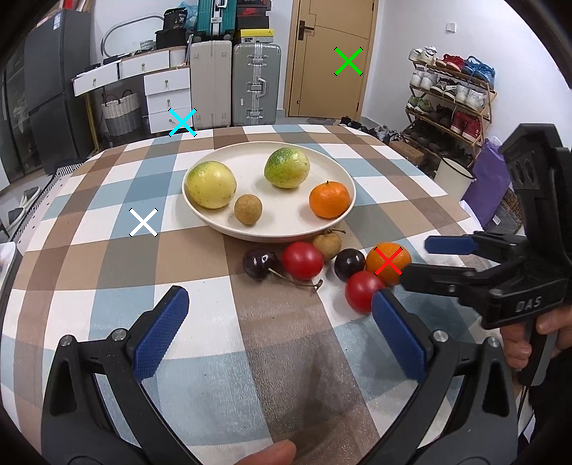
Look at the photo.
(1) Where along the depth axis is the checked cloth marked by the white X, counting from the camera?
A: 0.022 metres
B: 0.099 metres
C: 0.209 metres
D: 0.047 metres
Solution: C: 0.209 metres
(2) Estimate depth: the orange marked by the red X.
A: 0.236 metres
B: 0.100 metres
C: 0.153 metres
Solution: C: 0.153 metres
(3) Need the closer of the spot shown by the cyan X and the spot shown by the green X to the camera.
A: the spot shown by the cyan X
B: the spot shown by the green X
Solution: A: the spot shown by the cyan X
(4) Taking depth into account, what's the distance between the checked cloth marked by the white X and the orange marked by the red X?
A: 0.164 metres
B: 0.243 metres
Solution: B: 0.243 metres
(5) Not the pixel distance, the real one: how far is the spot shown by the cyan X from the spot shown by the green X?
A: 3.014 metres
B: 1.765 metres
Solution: B: 1.765 metres
